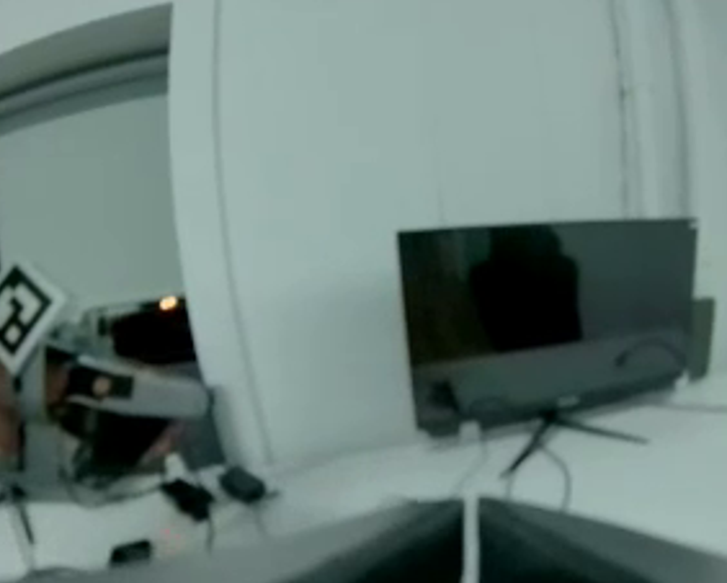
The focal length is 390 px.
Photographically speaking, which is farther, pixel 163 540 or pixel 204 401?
pixel 163 540

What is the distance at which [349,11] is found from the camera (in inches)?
31.64

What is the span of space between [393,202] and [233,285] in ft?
1.28

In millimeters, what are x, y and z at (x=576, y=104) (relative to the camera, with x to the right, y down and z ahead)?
(514, -490, 839)

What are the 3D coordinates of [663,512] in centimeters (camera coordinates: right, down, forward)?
(45.8, 35.7, 43.9)

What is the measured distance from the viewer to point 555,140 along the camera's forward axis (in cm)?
84.9

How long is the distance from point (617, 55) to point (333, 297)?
3.243 ft

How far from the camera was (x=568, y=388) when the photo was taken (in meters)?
0.67

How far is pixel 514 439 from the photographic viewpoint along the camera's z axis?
30.07 inches

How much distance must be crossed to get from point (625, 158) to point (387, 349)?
79.2cm

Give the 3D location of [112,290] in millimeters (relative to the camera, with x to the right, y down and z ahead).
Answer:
(-689, -10, 1036)

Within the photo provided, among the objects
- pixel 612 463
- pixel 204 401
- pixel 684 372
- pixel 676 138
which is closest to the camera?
pixel 204 401

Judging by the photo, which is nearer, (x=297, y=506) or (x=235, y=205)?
(x=297, y=506)

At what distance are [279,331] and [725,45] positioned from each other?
149.1 centimetres

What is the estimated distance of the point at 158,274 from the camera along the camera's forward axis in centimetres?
103.1

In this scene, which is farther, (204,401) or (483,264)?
(483,264)

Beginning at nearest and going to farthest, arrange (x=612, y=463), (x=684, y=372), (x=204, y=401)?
(x=204, y=401), (x=612, y=463), (x=684, y=372)

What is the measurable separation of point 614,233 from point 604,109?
0.47 m

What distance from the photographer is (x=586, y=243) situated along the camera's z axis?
2.005 feet

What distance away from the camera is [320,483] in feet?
2.42

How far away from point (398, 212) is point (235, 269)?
0.37 m

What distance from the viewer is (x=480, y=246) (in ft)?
2.02

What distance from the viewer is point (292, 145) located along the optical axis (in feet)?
2.74
